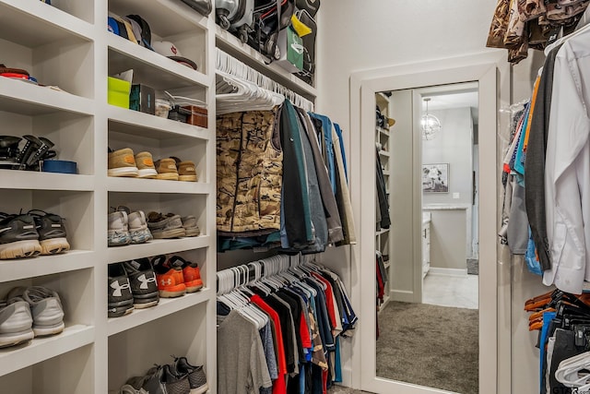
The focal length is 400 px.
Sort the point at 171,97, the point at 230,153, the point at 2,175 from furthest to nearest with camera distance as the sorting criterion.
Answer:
1. the point at 230,153
2. the point at 171,97
3. the point at 2,175

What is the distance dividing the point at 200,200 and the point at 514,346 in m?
1.93

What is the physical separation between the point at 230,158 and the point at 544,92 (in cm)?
129

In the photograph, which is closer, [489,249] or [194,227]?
[194,227]

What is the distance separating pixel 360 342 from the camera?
2.64 meters

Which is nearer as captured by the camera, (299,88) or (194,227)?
(194,227)

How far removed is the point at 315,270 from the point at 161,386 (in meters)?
1.27

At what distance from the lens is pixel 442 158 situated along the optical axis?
243 cm

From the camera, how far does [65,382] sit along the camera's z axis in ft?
4.21

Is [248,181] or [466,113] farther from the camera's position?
[466,113]

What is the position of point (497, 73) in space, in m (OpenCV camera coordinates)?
(1.16, -0.71, 2.28)

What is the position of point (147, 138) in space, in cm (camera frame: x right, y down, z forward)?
(-67, -26, 178)

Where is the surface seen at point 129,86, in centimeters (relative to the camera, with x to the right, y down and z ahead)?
(-58, -39, 139)

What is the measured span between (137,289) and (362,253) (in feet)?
5.25

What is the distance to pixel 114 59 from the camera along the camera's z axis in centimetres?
148

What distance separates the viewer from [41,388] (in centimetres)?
136

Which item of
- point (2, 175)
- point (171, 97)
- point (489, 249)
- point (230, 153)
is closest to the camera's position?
point (2, 175)

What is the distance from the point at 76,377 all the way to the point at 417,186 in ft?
6.62

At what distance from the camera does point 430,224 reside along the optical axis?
2492 millimetres

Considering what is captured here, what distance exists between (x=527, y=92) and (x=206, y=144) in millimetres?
1796

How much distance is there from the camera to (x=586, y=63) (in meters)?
1.27

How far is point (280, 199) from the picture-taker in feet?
5.82

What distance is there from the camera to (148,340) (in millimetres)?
1776
